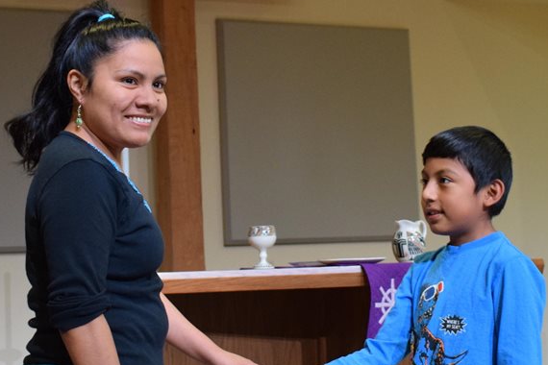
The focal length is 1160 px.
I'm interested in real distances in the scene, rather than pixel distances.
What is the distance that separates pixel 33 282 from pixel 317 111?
4097 mm

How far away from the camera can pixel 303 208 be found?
5.57 m

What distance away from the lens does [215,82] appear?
5460 mm

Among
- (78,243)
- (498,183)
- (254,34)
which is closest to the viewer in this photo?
(78,243)

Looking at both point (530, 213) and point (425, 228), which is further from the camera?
point (530, 213)

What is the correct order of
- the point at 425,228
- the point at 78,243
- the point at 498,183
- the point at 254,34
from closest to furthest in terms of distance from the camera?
1. the point at 78,243
2. the point at 498,183
3. the point at 425,228
4. the point at 254,34

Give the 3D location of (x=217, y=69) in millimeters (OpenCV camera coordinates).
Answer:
(-265, -533, 5461)

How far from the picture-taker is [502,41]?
20.0 ft

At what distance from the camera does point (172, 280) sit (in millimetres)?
3543

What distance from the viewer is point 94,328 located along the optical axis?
1.45 metres

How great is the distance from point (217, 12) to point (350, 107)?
805 millimetres

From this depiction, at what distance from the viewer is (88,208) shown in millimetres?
1460

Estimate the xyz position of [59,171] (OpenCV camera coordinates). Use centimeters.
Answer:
(-27, -1, 149)

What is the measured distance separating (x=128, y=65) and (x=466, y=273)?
730 millimetres

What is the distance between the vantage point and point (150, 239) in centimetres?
155

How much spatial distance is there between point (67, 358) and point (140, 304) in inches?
4.6

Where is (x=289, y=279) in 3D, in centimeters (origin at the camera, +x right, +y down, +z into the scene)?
(5, 30, 363)

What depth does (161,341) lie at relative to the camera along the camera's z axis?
1.61 metres

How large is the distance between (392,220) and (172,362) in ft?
7.39

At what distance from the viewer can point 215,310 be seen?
3853 millimetres

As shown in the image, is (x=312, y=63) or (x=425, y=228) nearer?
(x=425, y=228)

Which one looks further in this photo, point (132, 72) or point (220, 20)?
point (220, 20)

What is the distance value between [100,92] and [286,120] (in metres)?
3.98
